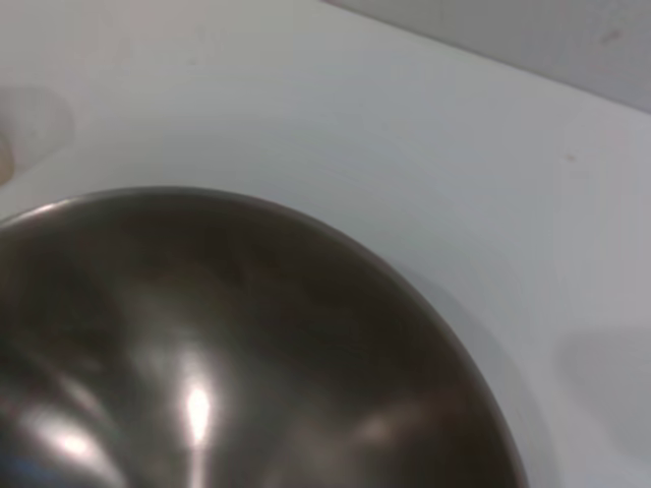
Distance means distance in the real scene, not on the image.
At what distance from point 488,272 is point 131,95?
0.703 feet

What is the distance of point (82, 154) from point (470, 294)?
0.210 metres

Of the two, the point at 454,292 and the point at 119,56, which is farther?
the point at 119,56

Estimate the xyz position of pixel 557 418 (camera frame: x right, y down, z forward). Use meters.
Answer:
(0.094, 0.072, 0.259)

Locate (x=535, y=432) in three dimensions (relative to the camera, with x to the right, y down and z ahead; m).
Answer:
(0.084, 0.077, 0.256)

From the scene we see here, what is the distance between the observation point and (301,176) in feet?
1.030

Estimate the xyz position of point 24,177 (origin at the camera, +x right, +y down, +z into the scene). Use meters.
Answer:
(-0.157, -0.035, 0.318)

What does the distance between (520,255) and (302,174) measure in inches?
4.49

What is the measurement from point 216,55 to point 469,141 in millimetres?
152

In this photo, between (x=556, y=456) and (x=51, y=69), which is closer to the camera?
(x=556, y=456)

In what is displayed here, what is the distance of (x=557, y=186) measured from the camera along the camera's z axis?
0.309 m

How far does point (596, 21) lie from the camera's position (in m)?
0.303

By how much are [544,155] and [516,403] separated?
130 mm

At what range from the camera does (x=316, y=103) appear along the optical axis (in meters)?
0.336

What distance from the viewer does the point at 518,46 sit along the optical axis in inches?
13.11

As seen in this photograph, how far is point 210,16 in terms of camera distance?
1.210 feet

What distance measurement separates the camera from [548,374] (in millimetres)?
268

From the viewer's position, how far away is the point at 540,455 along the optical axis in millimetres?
252

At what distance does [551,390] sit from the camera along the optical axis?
26.4 centimetres

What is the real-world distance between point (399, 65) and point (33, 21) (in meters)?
0.221

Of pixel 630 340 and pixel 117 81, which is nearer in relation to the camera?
pixel 630 340
